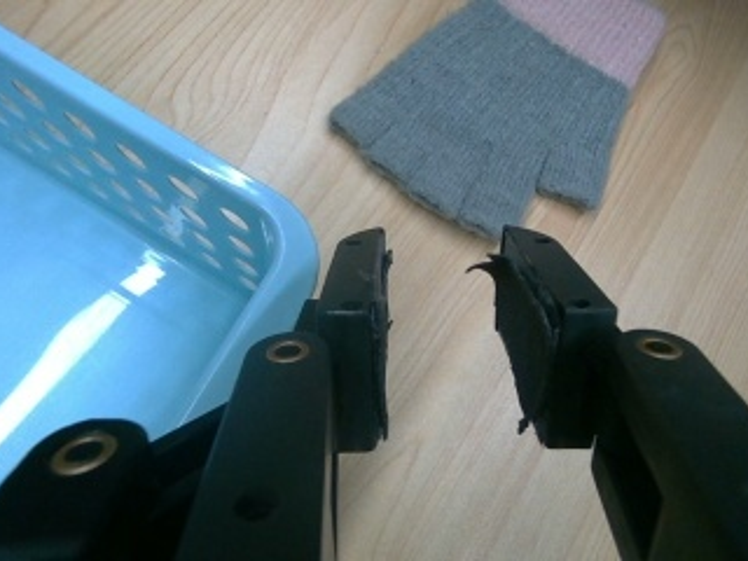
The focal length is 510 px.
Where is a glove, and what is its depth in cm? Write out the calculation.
Location: (482, 120)
Edge pixels: (399, 58), (616, 137)
Apparent span = sqrt((616 - 399)**2 + (137 - 58)**2) = 231 px
Physical span ~ 10.9 cm
Distance from the camera = focal length * physical span / apparent span = 510 * 10.9 / 231 = 24.1 cm
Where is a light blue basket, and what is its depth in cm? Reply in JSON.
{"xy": [115, 260], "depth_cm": 18.1}
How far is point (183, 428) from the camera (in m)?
0.07
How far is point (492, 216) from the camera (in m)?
0.21
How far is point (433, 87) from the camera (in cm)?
22.9
